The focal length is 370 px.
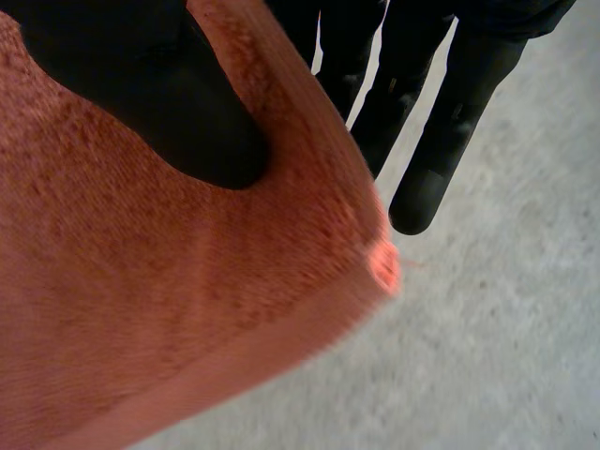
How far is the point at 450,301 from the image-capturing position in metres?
0.624

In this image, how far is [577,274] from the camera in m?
0.712

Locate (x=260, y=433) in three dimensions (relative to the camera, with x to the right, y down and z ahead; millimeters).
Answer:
(-51, 293, 508)

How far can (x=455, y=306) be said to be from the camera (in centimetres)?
62.5

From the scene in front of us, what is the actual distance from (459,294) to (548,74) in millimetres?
514

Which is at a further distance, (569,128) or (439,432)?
(569,128)

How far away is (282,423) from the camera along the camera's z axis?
51.8 cm

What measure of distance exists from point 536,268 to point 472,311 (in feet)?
0.557

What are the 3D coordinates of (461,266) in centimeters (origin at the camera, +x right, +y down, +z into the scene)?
(28.7, 7.8, 64.0)

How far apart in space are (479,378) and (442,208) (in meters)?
0.293

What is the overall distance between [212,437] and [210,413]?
0.030 metres

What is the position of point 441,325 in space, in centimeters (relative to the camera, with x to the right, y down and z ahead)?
(24.0, 17.3, 61.2)

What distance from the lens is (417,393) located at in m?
0.582

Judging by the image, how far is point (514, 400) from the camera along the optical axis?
0.630 meters

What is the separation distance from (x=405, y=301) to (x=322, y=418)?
0.221m

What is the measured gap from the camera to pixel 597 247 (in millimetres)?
735

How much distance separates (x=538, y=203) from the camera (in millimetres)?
708

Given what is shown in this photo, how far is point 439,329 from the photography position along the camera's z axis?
61.0 centimetres

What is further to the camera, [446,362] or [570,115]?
[570,115]

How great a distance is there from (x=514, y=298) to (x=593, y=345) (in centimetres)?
20.4
